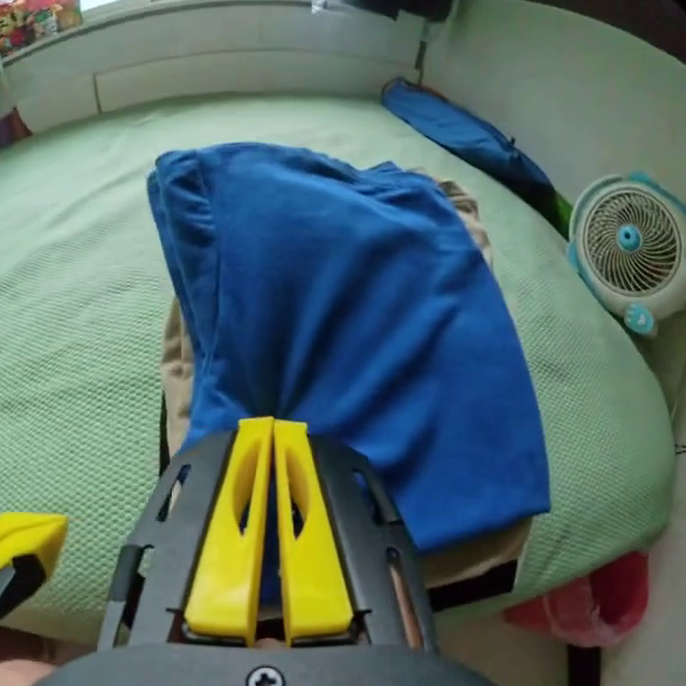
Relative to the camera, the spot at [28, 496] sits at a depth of 20.9 centimetres.
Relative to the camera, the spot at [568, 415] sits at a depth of 40.2 centimetres.
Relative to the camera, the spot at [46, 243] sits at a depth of 46.0 centimetres.
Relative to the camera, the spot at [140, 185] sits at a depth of 61.0 centimetres.
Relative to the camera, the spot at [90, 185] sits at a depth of 61.9 centimetres.
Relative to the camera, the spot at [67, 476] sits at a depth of 23.5 centimetres.
